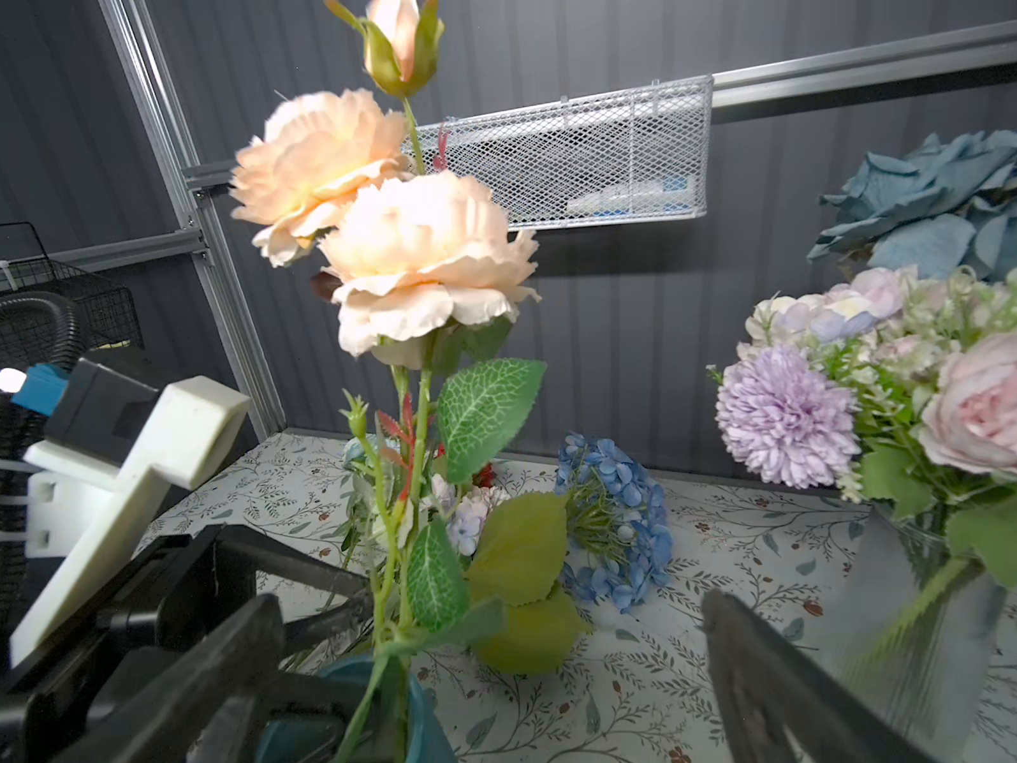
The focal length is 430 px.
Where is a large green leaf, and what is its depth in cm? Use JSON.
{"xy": [487, 397], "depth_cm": 17.6}
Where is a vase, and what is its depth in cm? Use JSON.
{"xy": [916, 674], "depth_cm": 27.3}
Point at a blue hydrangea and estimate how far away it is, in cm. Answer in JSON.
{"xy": [602, 580], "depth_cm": 45.9}
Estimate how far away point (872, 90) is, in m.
0.415
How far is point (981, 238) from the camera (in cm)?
22.7
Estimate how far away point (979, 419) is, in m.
0.169
